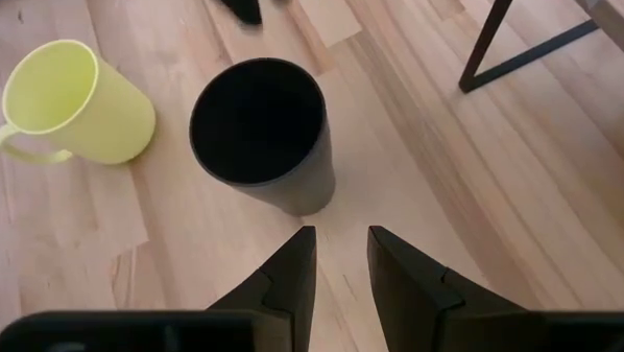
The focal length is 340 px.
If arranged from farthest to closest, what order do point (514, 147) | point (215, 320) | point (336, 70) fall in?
point (336, 70), point (514, 147), point (215, 320)

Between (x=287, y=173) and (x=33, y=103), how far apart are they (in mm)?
254

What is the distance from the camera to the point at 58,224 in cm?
33.6

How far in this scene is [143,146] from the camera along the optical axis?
33.6cm

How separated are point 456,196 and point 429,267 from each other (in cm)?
22.6

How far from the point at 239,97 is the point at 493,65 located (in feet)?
0.791

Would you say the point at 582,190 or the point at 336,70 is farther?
the point at 336,70

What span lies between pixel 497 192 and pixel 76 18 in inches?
20.15

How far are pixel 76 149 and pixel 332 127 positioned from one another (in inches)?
8.89

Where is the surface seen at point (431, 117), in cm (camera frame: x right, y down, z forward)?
(10.8, -5.3, 30.6)

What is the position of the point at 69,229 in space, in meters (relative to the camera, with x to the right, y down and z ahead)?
(-0.239, 0.053, 0.332)

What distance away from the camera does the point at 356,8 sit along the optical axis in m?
0.355

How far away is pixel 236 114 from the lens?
22.0 centimetres

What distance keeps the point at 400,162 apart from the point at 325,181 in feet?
0.288

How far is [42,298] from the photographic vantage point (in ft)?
1.033

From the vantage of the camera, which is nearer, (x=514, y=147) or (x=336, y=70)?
(x=514, y=147)

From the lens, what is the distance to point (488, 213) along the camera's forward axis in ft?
0.894

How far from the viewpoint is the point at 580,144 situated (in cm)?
27.7

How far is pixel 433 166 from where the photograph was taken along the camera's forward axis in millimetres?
292

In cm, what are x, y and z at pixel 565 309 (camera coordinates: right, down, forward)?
(18.7, 9.8, 24.4)

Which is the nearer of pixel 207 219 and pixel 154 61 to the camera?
pixel 207 219

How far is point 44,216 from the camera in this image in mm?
342

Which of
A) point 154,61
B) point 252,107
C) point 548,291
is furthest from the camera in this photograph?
point 154,61
